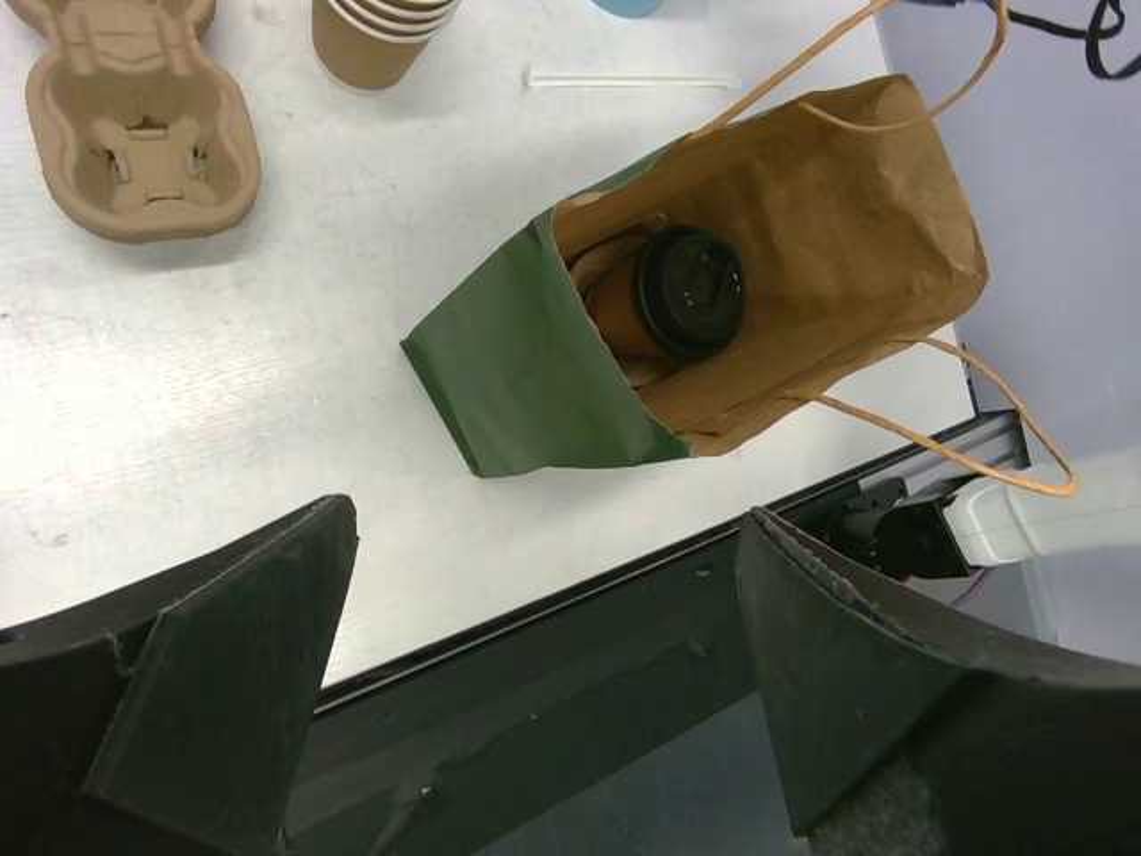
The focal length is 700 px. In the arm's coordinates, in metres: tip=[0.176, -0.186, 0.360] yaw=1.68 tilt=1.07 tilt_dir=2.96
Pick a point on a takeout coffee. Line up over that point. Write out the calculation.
Takeout coffee: at (687, 295)
Spot straight below the gripper: (322, 513)
Gap right in the picture ≈ 0.195 m
Gap up in the picture ≈ 0.138 m
Picture right, in the arm's axes = (cos(yaw), sin(yaw)) = (cos(1.68), sin(1.68)) = (-0.109, 0.994)
Picture up, in the arm's axes = (-sin(yaw), cos(yaw)) = (-0.994, -0.109)
Move = gap right × picture right + gap up × picture up = 0.195 × (-0.109, 0.994) + 0.138 × (-0.994, -0.109) = (-0.158, 0.179) m
Target = tip + move = (0.176, -0.186) + (-0.158, 0.179) = (0.018, -0.007) m
Distance to move = √((-0.158)² + 0.179²) = 0.239 m
Lined up already (within 0.02 m)? 0.239 ≥ 0.02, so no
